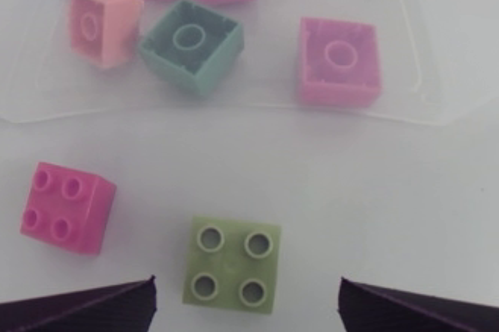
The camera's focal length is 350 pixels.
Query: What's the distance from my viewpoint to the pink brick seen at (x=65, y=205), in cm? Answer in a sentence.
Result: From the viewpoint of this photo, the pink brick seen at (x=65, y=205) is 11.9 cm away.
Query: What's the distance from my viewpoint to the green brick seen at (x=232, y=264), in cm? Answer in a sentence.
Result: From the viewpoint of this photo, the green brick seen at (x=232, y=264) is 11.4 cm away.
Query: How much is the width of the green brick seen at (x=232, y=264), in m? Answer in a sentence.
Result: A grasp on the green brick seen at (x=232, y=264) requires a jaw opening of about 0.030 m.
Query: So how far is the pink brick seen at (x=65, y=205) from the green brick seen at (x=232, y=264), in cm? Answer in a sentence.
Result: The green brick seen at (x=232, y=264) lies at a distance from the pink brick seen at (x=65, y=205) of about 6.8 cm.
